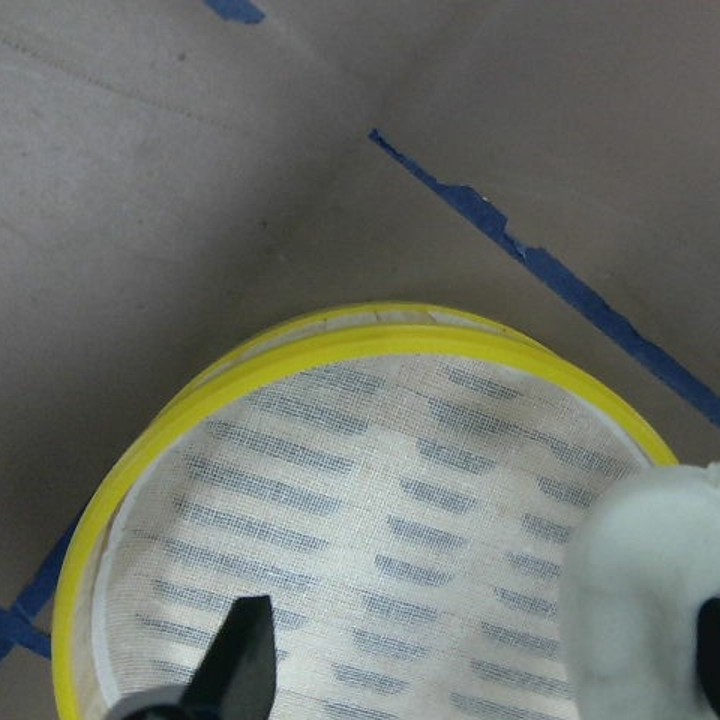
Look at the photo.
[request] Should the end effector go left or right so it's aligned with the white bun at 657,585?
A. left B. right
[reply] B. right
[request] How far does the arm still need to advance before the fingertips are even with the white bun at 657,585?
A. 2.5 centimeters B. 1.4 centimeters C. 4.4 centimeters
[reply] B. 1.4 centimeters
